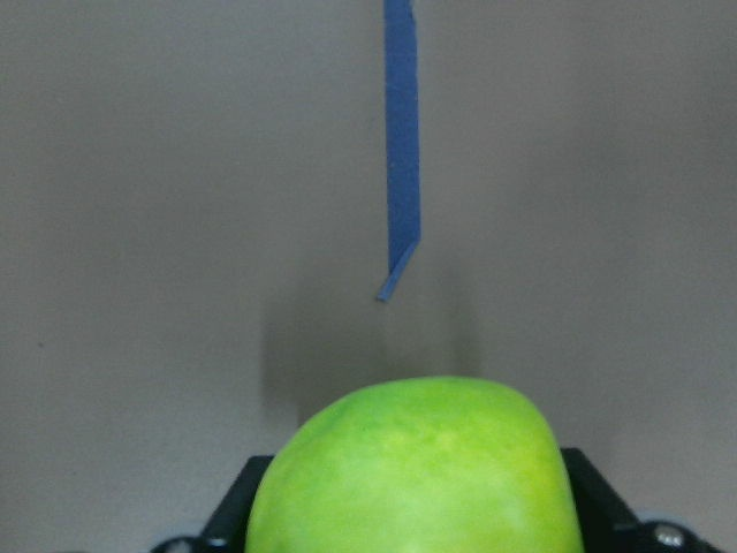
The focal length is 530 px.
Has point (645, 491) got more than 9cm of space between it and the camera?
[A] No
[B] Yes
[B] Yes
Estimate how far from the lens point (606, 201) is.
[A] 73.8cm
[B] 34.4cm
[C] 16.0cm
[C] 16.0cm
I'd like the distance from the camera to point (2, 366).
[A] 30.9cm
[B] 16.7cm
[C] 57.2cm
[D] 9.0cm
[B] 16.7cm
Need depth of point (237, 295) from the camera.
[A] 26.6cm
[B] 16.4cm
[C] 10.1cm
[B] 16.4cm
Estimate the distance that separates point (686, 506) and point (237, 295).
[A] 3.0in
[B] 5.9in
[B] 5.9in
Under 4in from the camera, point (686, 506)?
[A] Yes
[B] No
[B] No
